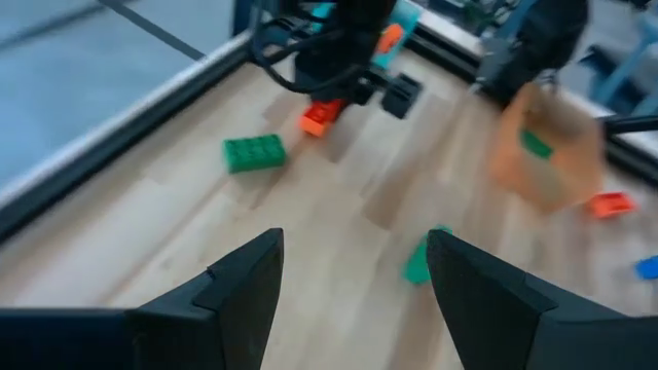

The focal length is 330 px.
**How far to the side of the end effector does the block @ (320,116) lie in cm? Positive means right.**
-2.3

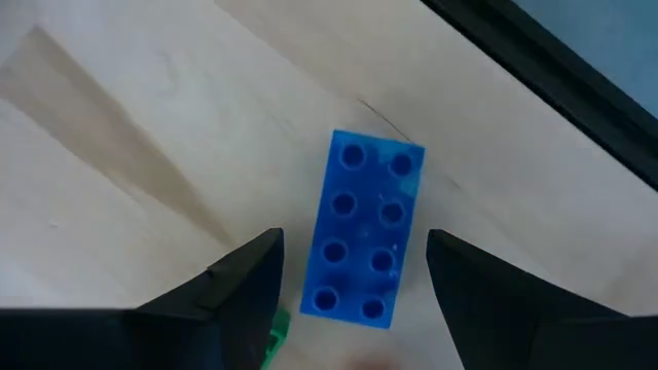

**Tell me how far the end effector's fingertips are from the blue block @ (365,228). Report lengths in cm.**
0.7

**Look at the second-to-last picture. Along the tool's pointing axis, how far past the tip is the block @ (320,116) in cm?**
29.4

